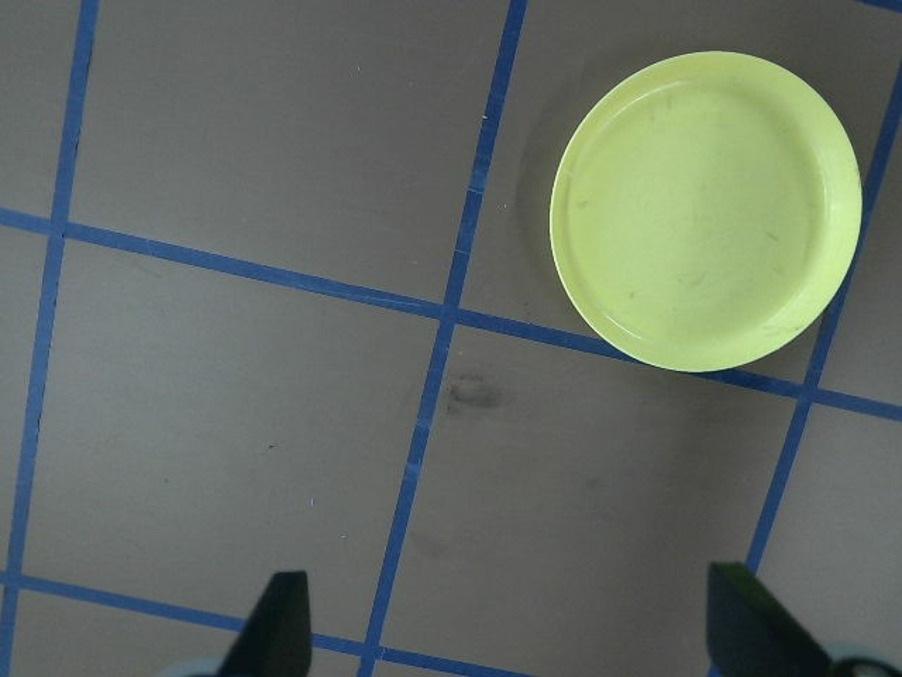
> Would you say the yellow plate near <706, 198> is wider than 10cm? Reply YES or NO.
YES
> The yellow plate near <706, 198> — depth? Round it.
~40cm
